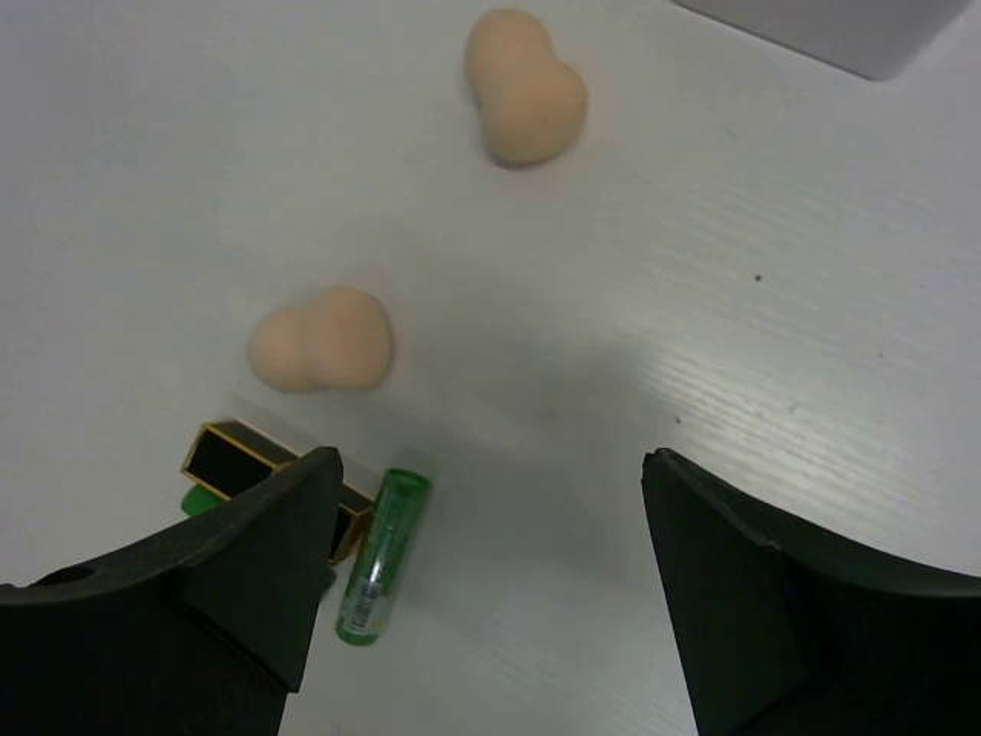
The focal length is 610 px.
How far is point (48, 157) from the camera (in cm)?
27.4
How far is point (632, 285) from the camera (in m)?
0.228
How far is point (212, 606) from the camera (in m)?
0.083
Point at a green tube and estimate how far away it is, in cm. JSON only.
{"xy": [365, 606], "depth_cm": 22.7}
